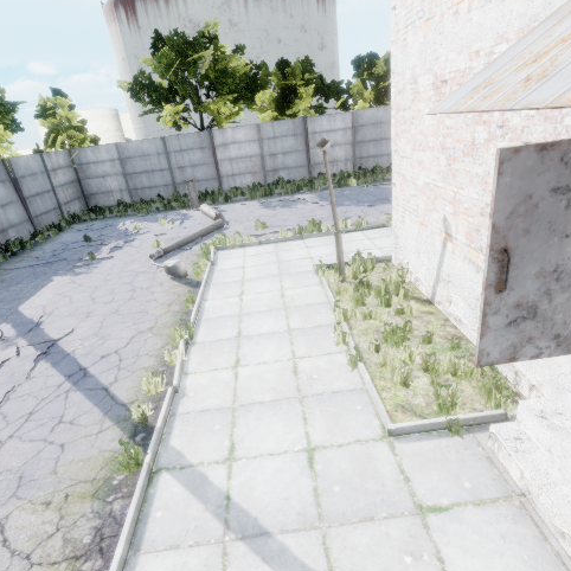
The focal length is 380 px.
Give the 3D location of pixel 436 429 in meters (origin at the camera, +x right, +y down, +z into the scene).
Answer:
(1.91, 1.82, 4.80)

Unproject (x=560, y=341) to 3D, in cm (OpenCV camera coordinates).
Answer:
(284, 58, 394)

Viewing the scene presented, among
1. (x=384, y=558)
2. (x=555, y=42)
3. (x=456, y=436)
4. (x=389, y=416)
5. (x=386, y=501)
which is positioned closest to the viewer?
(x=555, y=42)

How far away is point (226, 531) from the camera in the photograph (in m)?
3.90

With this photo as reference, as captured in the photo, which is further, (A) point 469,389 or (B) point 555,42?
(A) point 469,389

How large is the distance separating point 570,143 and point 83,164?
1016 inches

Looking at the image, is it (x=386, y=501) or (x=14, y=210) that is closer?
(x=386, y=501)

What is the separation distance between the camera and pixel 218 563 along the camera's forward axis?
362cm

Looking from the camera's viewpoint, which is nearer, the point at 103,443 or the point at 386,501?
the point at 386,501

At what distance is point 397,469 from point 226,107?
24911 mm

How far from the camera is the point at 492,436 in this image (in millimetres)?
4406

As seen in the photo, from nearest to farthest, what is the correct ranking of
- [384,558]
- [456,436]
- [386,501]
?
[384,558]
[386,501]
[456,436]

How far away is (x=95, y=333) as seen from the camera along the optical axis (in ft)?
27.4

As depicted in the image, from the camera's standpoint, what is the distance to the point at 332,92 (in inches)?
1118

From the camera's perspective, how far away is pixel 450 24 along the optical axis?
228 inches

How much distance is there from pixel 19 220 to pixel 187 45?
13187 millimetres

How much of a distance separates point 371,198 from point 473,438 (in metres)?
14.3

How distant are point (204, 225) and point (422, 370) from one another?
1270 centimetres

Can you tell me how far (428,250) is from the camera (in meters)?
7.71

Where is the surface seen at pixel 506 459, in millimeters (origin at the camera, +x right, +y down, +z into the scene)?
(2421, 1907, 4170)

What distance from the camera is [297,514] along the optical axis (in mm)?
3982

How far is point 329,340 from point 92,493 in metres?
4.28

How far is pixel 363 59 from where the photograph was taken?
1035 inches
